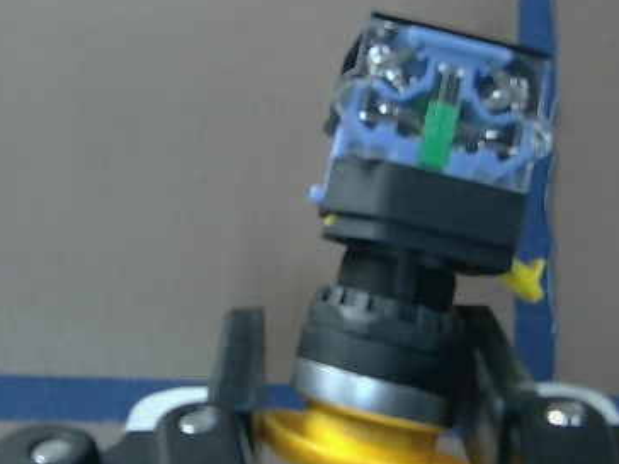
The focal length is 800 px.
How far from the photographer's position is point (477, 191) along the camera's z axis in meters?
0.133

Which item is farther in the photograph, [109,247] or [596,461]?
[109,247]

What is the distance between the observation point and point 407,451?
13.2 centimetres

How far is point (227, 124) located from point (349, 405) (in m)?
0.086

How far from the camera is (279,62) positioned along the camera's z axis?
19.2 cm

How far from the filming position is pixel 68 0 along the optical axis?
192mm

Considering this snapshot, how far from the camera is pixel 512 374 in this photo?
5.13 inches

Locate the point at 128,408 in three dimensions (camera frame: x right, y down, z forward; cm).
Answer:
(-4.1, 4.0, 18.5)

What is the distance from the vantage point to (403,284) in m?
0.134

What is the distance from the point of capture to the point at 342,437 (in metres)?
0.131

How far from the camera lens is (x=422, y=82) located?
0.141m

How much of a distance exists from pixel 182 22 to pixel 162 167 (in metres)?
0.036

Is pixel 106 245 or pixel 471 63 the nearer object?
pixel 471 63

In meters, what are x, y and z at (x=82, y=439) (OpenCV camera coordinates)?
(-0.031, 0.028, 0.111)

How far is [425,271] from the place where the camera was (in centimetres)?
13.5

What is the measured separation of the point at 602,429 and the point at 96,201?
12.4cm

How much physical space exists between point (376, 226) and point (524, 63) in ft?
0.139

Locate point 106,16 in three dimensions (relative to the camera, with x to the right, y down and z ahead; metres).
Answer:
(-0.050, -0.053, 0.192)

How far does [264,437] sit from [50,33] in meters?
0.114

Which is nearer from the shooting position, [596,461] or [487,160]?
[596,461]

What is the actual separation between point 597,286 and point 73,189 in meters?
0.126

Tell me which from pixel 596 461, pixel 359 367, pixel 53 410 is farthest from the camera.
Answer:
pixel 53 410

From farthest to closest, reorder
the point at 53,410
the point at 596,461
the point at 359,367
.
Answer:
the point at 53,410, the point at 359,367, the point at 596,461
